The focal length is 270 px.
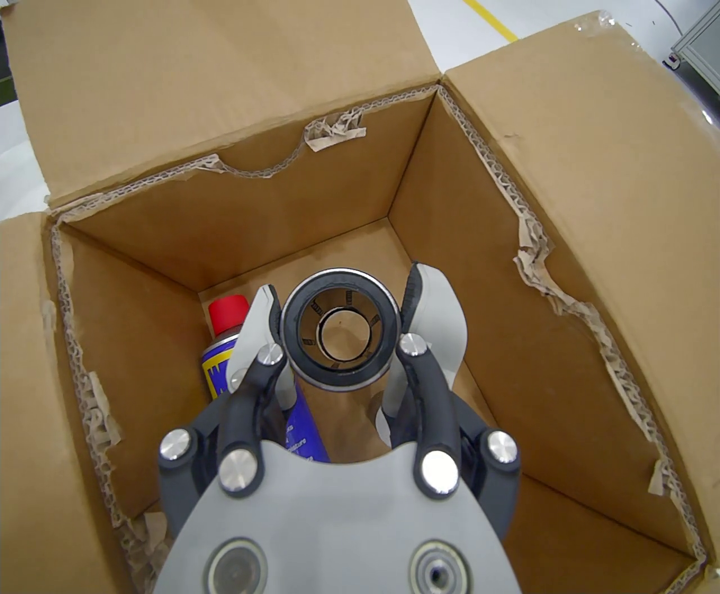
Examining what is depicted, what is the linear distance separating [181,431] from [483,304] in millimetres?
200

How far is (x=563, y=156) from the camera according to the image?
0.444 ft

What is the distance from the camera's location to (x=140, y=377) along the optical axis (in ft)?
0.458

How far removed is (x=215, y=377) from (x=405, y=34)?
25.6cm

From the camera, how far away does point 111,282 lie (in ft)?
0.484

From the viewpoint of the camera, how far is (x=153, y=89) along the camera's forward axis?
127 millimetres

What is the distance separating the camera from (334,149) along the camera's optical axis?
16.9cm

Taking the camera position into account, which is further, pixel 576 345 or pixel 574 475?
pixel 574 475

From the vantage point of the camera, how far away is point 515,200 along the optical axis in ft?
0.467

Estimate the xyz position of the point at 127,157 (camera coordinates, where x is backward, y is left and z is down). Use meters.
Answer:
(-0.127, 0.111, -0.063)

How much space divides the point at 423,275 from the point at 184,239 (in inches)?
6.44

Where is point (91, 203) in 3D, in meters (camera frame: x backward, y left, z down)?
(-0.128, 0.130, -0.041)

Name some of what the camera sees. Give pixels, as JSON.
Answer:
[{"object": "dark metal ring-shaped cylinder", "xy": [341, 337]}]

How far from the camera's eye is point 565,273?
0.134 metres

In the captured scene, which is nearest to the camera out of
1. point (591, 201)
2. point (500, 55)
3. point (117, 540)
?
point (117, 540)

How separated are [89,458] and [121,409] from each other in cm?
2.4

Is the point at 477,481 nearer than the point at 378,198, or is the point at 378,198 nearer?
the point at 477,481

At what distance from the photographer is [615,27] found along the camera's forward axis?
142mm
